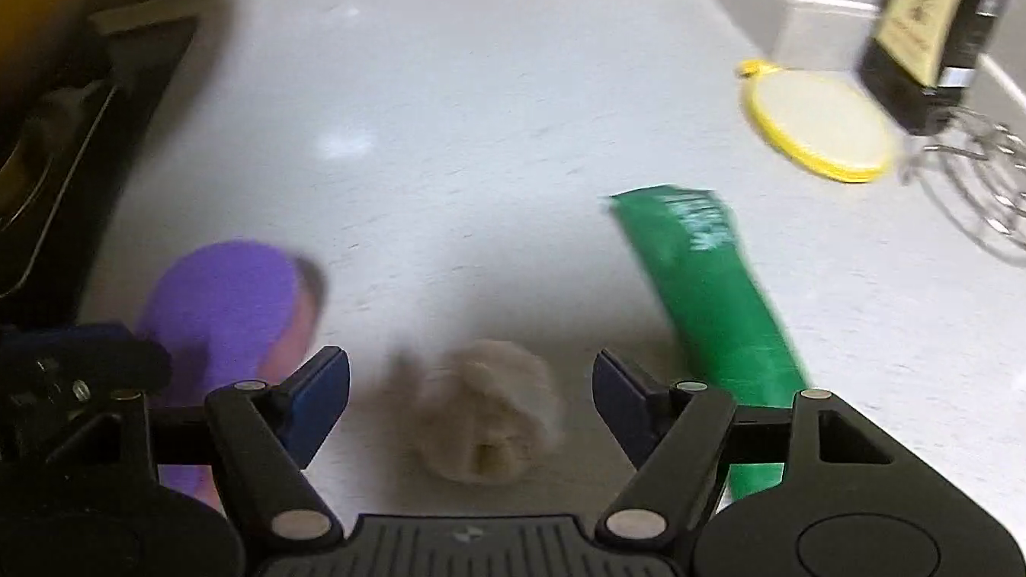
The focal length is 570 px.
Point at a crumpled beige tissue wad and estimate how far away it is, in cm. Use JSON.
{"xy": [489, 415], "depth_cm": 18.0}
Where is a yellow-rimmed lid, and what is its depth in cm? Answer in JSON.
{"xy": [817, 130], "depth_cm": 31.0}
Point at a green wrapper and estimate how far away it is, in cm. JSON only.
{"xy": [714, 293], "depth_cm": 21.2}
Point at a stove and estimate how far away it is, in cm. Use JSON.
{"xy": [6, 194], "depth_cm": 28.0}
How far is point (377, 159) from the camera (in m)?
0.314
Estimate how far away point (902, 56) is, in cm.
32.2
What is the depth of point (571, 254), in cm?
26.8
